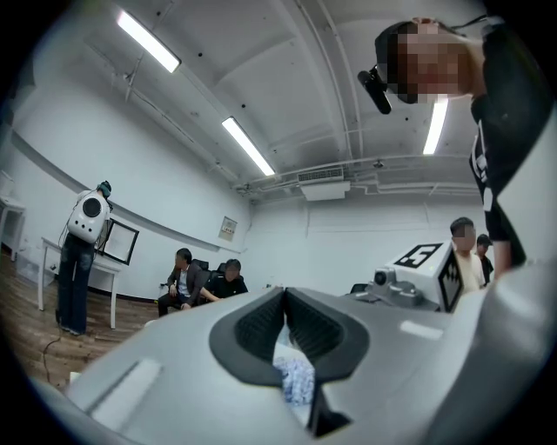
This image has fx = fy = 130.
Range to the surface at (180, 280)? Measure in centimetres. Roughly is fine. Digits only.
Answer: 144
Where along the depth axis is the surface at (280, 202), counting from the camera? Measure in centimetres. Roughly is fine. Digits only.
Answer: 365
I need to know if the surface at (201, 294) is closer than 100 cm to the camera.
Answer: nope
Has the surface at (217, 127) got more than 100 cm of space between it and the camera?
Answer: yep
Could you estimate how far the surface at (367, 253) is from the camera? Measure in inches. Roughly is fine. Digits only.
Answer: 91
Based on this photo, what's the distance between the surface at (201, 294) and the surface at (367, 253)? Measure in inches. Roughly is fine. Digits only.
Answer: 112
